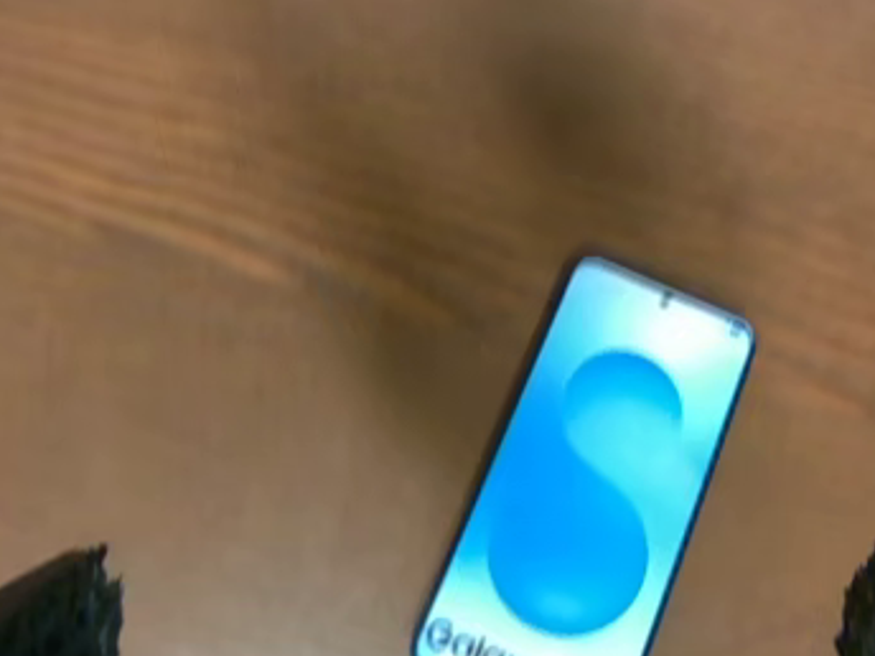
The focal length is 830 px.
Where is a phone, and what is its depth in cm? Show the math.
Pixel: (540, 621)
Endpoints: (491, 459), (688, 541)
Apparent size = √((688 − 491)² + (541 − 459)²) = 213 px
Actual size ≈ 7.4 cm
Distance = focal length × actual size ÷ apparent size = 830 × 7.4 ÷ 213 = 28.8 cm
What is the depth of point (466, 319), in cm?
30.7
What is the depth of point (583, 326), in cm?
30.1
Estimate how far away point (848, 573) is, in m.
0.30
